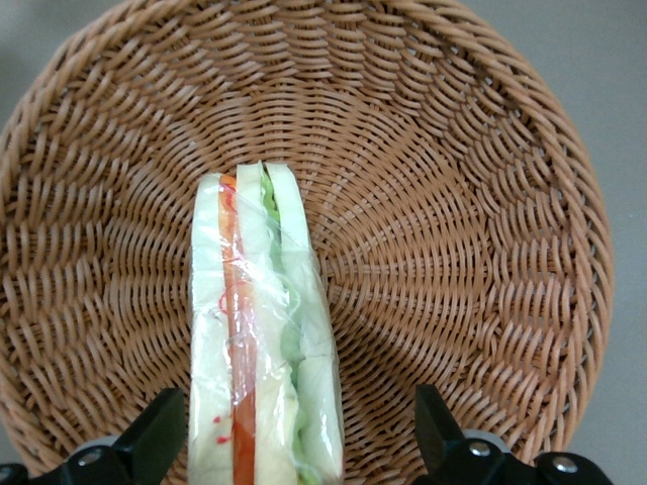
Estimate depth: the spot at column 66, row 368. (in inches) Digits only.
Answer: 7.9
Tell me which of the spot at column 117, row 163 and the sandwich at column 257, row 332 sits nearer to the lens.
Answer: sandwich at column 257, row 332
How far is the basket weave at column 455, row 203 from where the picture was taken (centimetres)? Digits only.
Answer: 21.7
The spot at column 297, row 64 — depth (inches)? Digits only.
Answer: 8.2
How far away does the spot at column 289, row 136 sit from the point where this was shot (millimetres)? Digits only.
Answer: 217
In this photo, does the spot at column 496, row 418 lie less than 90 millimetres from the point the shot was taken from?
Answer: Nope
